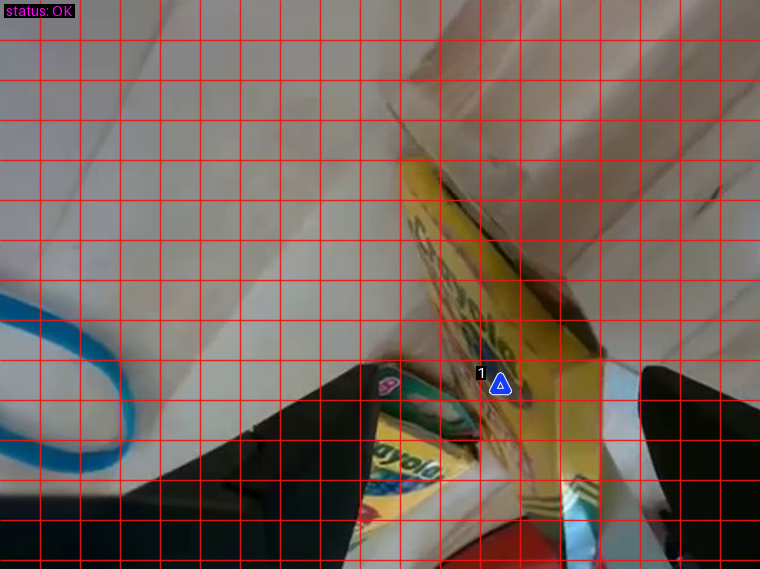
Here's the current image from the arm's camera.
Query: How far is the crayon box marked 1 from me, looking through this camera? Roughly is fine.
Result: Around 5 inches.
